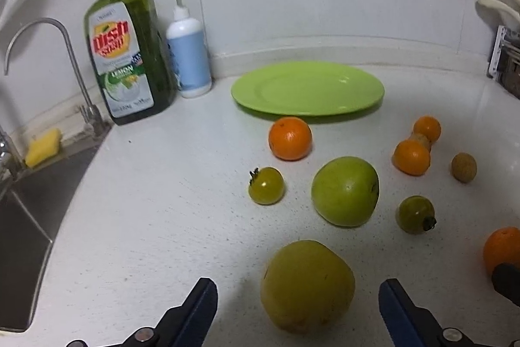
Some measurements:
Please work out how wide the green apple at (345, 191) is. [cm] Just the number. 4.7
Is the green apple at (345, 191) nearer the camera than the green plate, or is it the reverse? green apple
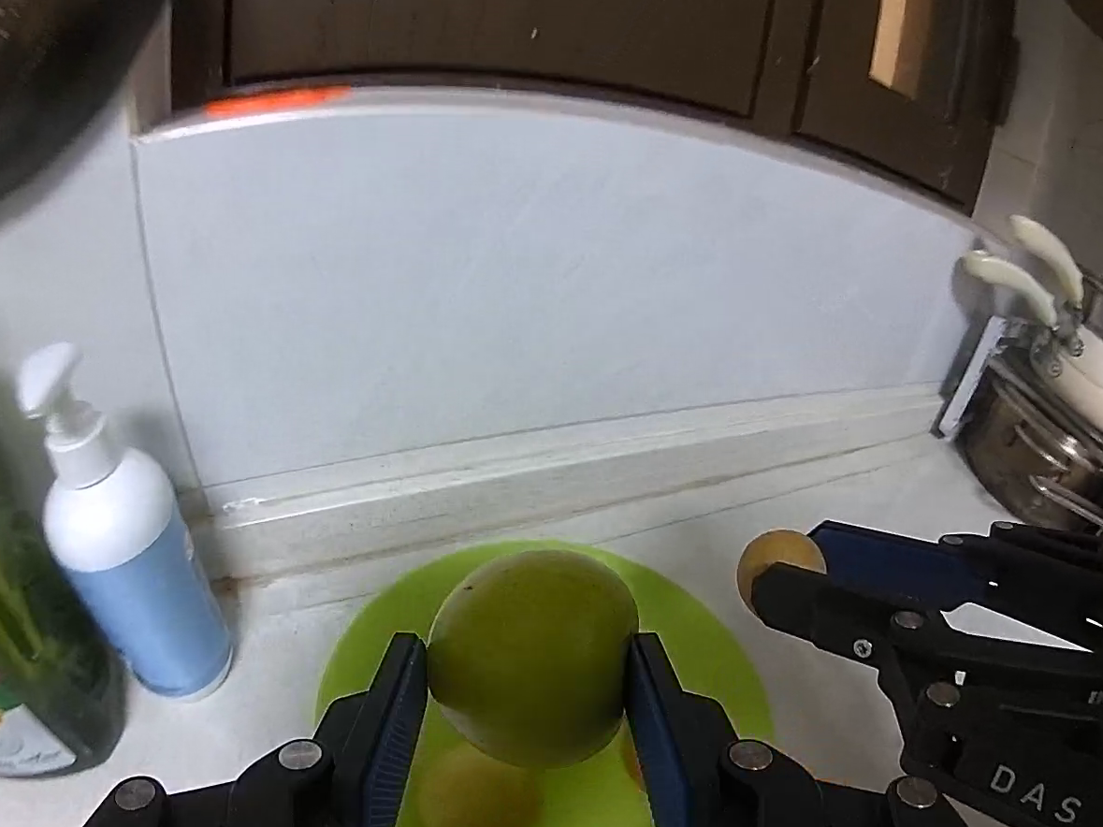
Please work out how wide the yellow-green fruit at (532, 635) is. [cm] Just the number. 3.8
